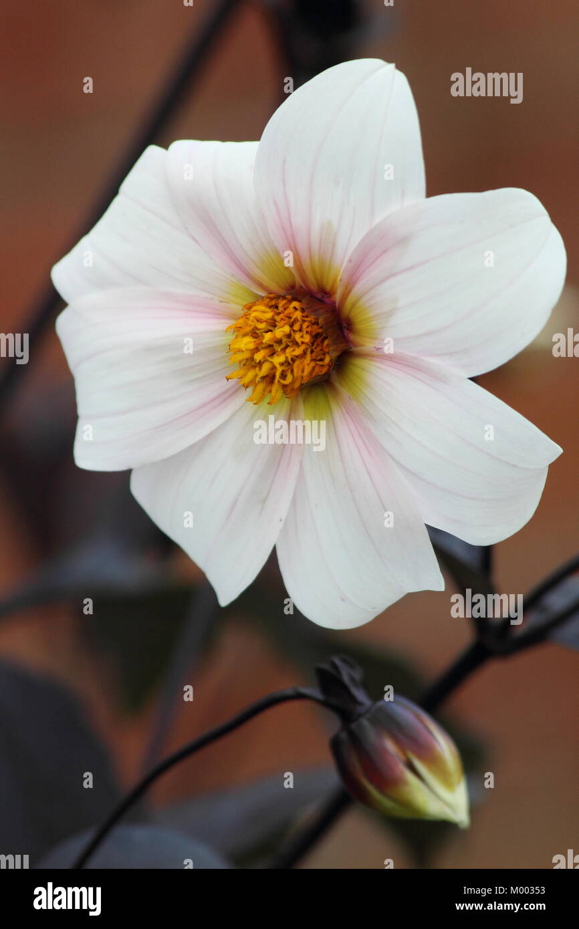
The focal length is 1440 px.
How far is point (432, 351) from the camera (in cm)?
23.7
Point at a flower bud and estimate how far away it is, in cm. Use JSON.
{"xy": [394, 752], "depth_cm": 25.9}
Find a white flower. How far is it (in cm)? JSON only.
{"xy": [327, 333], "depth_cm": 26.3}
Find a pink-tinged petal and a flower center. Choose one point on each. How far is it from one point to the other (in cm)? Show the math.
Pink-tinged petal: at (352, 525), depth ~ 25.2 cm
Flower center: at (285, 345), depth ~ 26.1 cm
Offset in the image plane ~ 3.4 cm
Depth offset = 26.1 - 25.2 = 0.9 cm
Distance = sqrt(offset in the image plane**2 + depth offset**2) = sqrt(3.4**2 + 0.9**2) = 3.5 cm
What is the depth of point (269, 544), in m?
0.258
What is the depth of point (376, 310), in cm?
24.7
